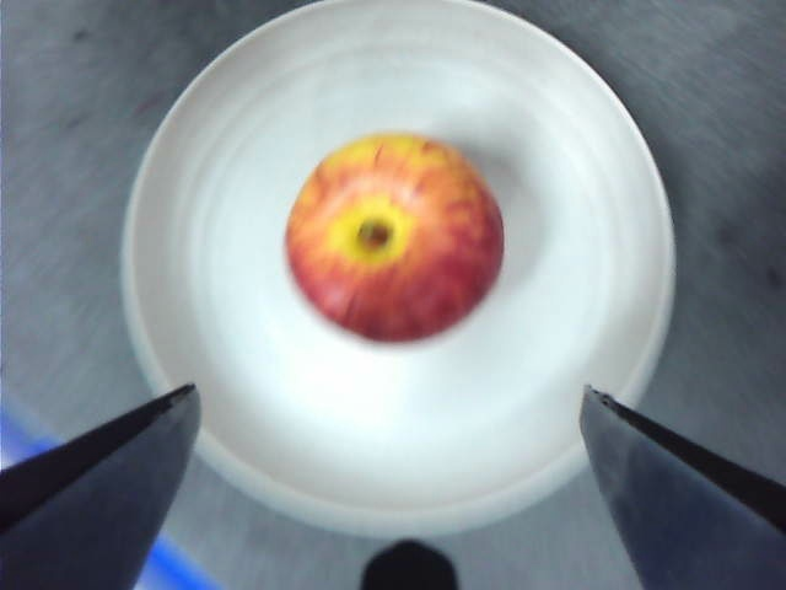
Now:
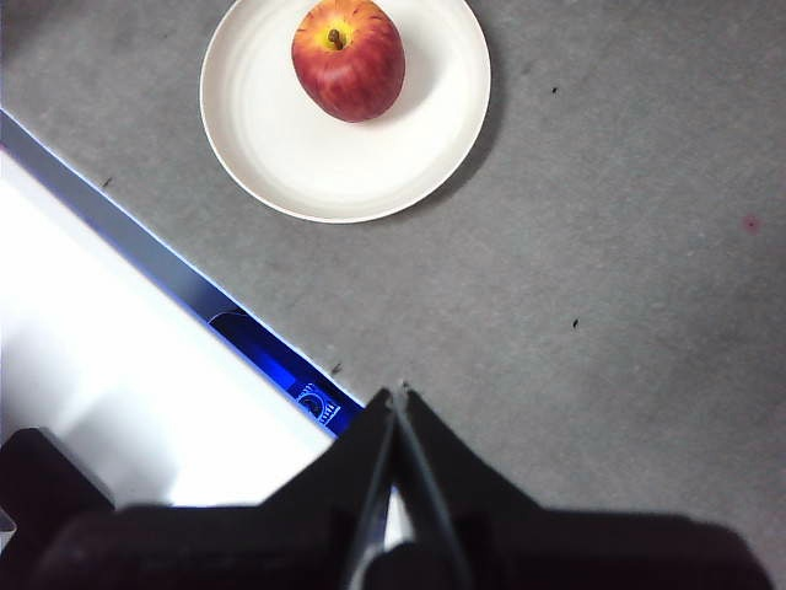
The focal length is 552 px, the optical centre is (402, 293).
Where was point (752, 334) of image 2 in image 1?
out of view
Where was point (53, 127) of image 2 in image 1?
out of view
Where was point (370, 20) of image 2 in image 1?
[447, 214]
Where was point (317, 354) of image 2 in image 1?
out of view
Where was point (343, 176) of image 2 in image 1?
[377, 409]
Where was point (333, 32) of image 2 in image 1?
[368, 231]
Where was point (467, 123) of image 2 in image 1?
[609, 348]
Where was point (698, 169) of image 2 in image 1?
out of view
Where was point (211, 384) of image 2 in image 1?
out of view
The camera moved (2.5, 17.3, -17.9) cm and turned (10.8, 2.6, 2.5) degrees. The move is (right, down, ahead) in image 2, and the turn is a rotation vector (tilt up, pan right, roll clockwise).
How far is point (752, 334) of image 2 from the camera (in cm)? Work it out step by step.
Match in image 1: out of view, so can't triangulate
Depth by eye ≈ 35.5 cm
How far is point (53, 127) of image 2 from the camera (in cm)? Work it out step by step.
Match in image 1: out of view, so can't triangulate
Depth by eye ≈ 41.8 cm
